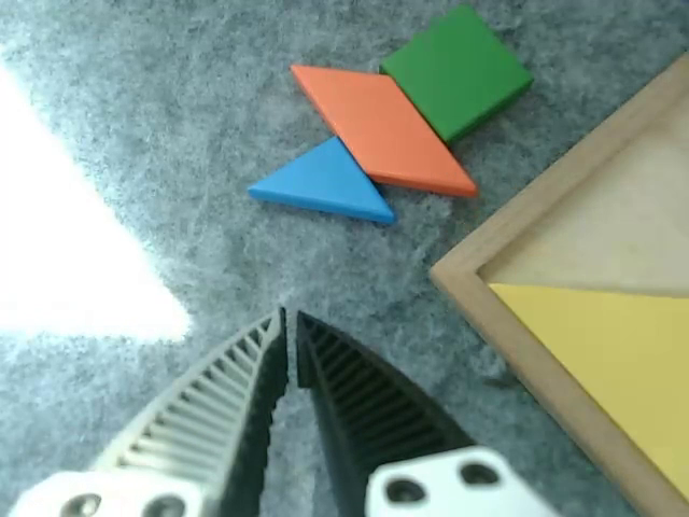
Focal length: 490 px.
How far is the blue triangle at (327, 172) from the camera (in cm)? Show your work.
True size ≈ 2.2 cm
Opposite edges: (320, 211), (334, 137)
Apparent size = √((334 - 320)² + (211 - 137)²) = 75 px
Depth = focal length × true size / apparent size = 490 × 2.2 / 75 = 14.4 cm
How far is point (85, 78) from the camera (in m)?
0.159
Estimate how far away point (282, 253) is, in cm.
14.2
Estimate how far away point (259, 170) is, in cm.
14.9
